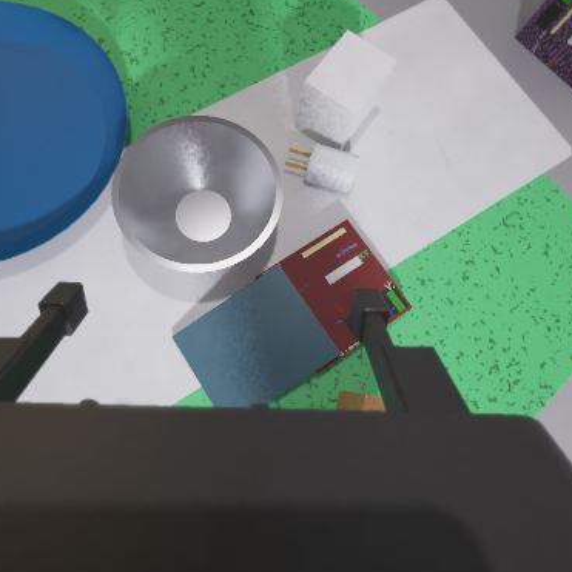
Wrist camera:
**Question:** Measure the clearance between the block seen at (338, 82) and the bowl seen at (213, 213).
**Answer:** ~5.5 centimetres

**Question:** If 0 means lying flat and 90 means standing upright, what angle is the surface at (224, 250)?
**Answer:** ~55 degrees

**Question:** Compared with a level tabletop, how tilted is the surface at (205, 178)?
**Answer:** ~51 degrees

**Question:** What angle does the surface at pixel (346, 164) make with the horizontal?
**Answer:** ~0 degrees

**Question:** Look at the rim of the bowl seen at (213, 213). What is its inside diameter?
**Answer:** ~10.8 centimetres

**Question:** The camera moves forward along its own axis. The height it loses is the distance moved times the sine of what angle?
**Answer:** ~76 degrees

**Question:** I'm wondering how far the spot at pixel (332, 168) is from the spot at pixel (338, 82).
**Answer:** ~6.2 centimetres

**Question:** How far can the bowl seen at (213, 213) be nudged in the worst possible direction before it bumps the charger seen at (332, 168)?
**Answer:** ~3.5 centimetres

